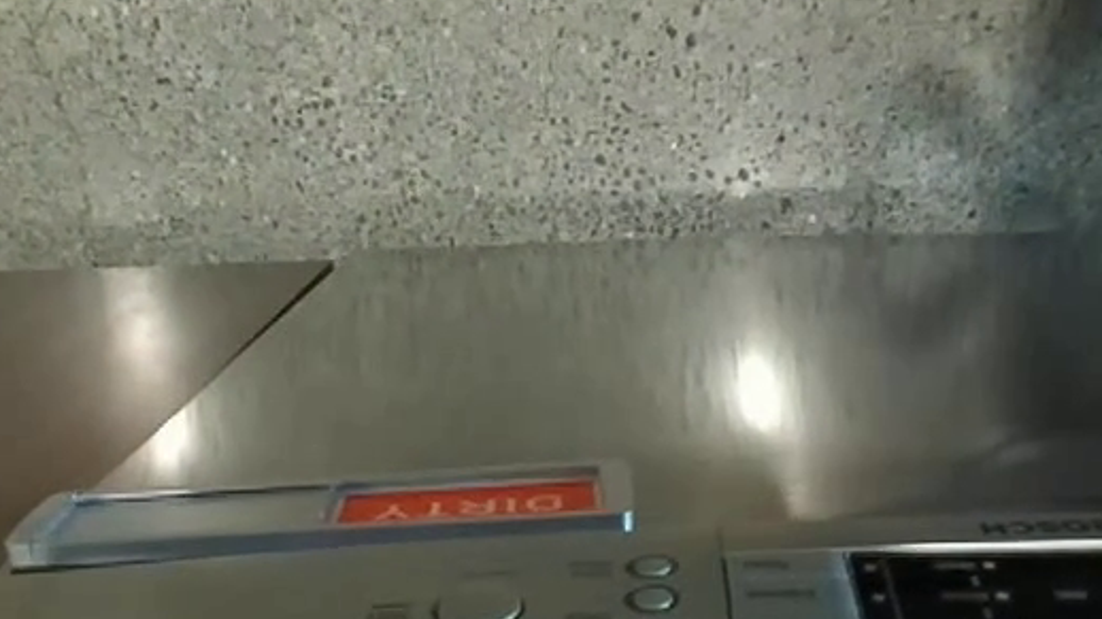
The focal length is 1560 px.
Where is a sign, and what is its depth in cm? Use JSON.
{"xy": [556, 496], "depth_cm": 46.1}
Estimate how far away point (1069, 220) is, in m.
1.071
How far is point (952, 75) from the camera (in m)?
1.041
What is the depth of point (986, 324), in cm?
74.0
